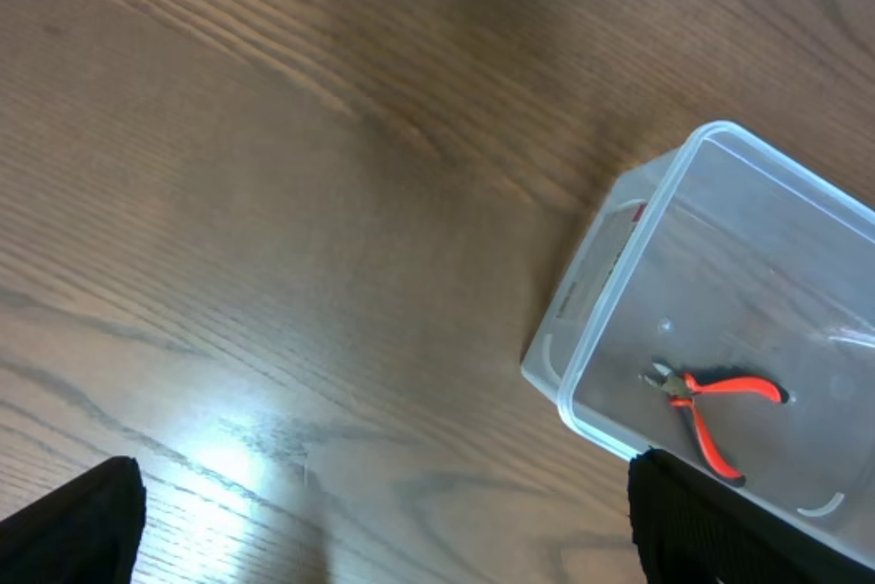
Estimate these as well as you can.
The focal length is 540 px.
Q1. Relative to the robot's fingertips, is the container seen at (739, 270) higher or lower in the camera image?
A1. higher

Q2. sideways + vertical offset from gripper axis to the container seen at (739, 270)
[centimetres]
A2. 24.6 right, then 8.7 down

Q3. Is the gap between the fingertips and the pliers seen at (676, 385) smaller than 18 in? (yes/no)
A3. yes

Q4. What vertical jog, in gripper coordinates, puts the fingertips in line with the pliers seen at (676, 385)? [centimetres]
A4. 16.1 down

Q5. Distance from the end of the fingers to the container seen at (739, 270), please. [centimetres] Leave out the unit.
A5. 38.7

